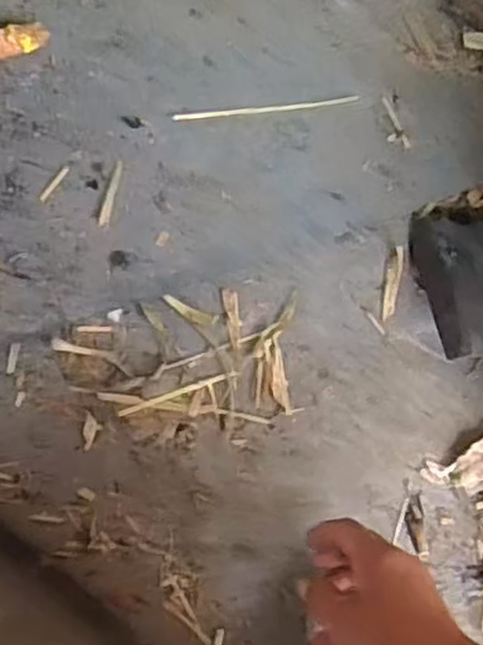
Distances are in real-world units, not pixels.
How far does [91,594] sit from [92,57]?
454 mm

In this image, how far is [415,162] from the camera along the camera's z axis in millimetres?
674

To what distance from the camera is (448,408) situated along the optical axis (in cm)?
61.6

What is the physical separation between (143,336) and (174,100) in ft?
0.699

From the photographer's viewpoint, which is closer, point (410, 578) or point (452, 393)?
point (410, 578)

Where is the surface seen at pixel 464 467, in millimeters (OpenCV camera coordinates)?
(174, 113, 597)

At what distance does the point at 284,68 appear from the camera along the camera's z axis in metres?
0.703

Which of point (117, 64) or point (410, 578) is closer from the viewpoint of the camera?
point (410, 578)

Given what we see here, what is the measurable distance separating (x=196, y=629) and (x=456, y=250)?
1.159 ft

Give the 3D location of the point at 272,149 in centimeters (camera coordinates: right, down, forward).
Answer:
(2.7, -14.7, 66.8)

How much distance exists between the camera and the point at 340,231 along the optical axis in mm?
656

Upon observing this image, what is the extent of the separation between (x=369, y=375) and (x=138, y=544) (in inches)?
8.63

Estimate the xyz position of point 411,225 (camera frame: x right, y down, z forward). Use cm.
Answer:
(14.6, -8.3, 66.2)

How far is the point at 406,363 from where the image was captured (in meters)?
0.629

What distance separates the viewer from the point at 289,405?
612 mm

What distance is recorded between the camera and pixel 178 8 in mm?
726

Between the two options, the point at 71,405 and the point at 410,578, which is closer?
the point at 410,578

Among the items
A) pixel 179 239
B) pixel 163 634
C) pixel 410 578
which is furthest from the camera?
pixel 179 239

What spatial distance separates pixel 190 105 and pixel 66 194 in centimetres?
13.3

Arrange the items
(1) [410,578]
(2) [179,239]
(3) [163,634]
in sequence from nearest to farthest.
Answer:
(1) [410,578] < (3) [163,634] < (2) [179,239]

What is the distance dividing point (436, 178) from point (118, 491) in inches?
14.57

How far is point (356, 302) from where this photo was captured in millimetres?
642

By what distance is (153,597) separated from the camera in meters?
0.573
